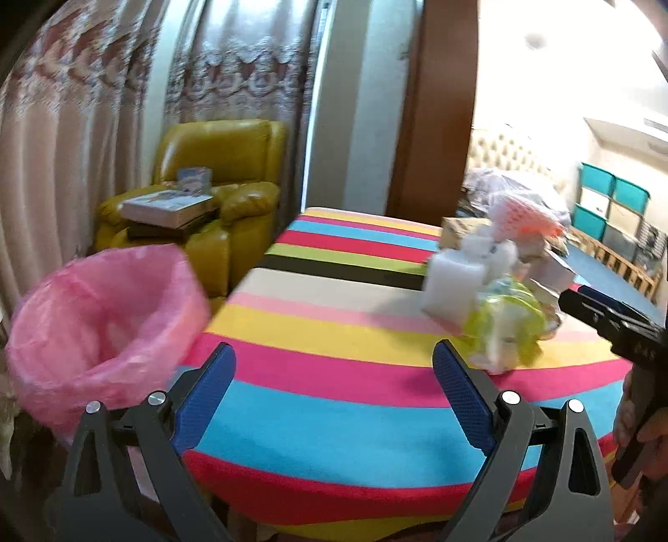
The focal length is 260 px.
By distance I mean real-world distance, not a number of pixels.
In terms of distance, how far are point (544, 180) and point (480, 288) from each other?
2.364 metres

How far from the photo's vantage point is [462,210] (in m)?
1.723

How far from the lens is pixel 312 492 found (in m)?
0.107

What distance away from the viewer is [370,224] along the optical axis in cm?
54.6

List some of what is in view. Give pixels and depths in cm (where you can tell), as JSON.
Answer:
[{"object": "yellow-green wrapper", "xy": [505, 329], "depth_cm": 18.9}, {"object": "yellow armchair", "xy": [234, 167], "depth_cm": 129.9}, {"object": "big table", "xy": [334, 400], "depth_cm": 16.9}, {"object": "pink bag", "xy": [100, 317]}, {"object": "white foam block", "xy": [453, 282], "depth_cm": 24.1}, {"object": "pink net sleeve", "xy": [522, 215]}]

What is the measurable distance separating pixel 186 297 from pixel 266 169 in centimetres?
137.5

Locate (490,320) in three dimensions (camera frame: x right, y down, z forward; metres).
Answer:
(0.132, 0.038, 0.192)

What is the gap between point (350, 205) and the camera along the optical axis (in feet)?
4.842

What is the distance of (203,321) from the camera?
21.9 cm

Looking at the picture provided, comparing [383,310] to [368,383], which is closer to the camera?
[368,383]

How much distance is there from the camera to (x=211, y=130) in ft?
3.996

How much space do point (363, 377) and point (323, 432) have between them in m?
0.059

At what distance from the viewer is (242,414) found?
14.7 centimetres

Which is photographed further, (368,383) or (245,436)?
(368,383)

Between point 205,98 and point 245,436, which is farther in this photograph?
point 205,98

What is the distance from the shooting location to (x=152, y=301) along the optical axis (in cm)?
25.1

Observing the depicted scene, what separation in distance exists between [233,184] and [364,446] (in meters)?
1.479

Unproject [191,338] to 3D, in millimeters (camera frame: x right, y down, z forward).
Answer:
(-127, 54, 194)
